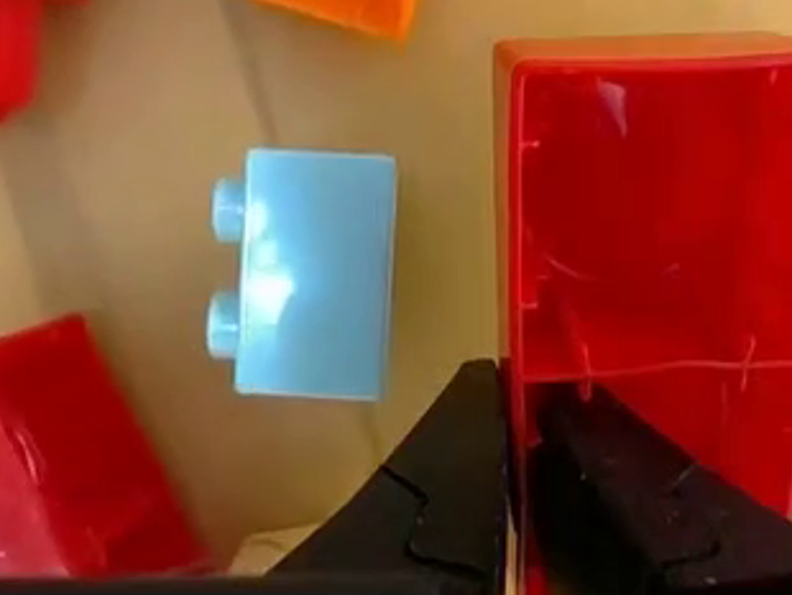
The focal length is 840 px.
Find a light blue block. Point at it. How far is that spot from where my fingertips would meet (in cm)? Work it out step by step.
Where the fingertips would meet: pixel (533, 412), depth ≈ 10.9 cm
Light blue block: pixel (310, 210), depth ≈ 10.8 cm
Ahead = object depth − fingertip depth = 10.8 − 10.9 = -0.1 cm
Right of the fingertips ≈ -2.9 cm
Down from the fingertips ≈ -2.6 cm
Distance = √(ahead² + right² + down²) = √((-0.1)² + (-2.9)² + (-2.6)²) = 3.9 cm
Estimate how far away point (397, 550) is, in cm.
6.2
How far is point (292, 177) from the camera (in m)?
0.107
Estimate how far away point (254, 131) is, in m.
0.140
